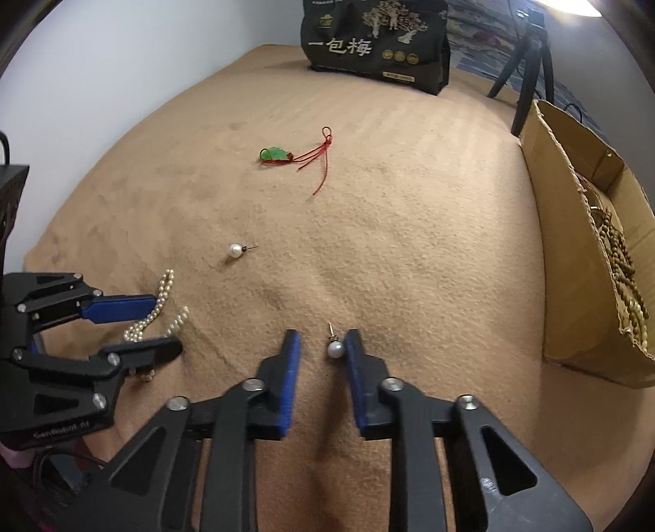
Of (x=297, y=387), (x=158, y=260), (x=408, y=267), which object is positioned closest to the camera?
(x=297, y=387)

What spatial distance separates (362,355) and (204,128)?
1.019ft

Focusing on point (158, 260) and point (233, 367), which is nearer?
point (233, 367)

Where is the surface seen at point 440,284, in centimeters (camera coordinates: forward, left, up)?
(13.0, -6.6, -0.7)

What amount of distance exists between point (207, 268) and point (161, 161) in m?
0.19

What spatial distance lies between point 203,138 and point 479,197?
0.939 feet

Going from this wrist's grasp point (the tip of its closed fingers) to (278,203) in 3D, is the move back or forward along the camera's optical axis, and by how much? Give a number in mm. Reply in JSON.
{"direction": "forward", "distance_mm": 41}

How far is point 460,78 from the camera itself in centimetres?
29.6

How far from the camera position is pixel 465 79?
0.30 m

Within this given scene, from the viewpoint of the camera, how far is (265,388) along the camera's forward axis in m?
0.08

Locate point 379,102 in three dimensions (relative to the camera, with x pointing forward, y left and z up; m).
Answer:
(0.238, -0.066, 0.195)

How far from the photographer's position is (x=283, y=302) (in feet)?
0.45

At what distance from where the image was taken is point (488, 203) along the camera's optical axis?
0.15m

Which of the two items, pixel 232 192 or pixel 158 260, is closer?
pixel 158 260

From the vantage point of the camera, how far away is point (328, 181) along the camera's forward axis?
176 mm

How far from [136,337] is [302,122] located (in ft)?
0.80

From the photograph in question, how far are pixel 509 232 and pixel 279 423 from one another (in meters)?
0.18

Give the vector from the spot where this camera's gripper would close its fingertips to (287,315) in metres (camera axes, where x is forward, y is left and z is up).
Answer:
(0.003, 0.019, 0.014)

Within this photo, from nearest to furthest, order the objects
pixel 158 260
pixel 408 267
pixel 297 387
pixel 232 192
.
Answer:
pixel 297 387
pixel 408 267
pixel 158 260
pixel 232 192

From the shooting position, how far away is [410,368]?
0.11 m

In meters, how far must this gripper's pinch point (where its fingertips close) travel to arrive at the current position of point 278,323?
0.03

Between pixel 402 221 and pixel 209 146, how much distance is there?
8.40 inches

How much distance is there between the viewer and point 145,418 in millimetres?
108

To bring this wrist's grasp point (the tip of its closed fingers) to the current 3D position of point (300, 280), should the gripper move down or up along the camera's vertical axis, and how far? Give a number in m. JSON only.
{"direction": "up", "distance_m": 0.032}

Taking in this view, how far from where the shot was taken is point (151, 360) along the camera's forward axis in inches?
4.28

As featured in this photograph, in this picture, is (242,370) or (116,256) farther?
(116,256)

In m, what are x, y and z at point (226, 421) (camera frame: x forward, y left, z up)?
(0.060, 0.028, -0.043)
